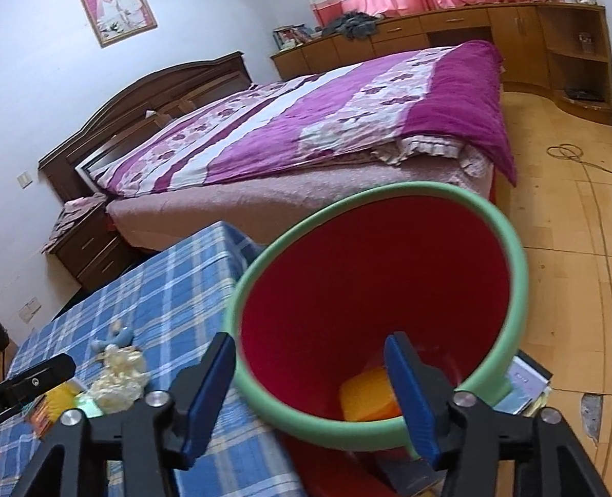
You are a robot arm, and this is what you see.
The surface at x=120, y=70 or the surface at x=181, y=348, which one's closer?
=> The surface at x=181, y=348
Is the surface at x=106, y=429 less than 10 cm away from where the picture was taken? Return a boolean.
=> True
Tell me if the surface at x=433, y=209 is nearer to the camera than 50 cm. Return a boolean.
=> True
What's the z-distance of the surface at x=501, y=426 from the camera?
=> Roughly 6.2 cm
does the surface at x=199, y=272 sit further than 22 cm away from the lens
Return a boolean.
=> True
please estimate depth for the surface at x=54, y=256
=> Roughly 159.5 cm
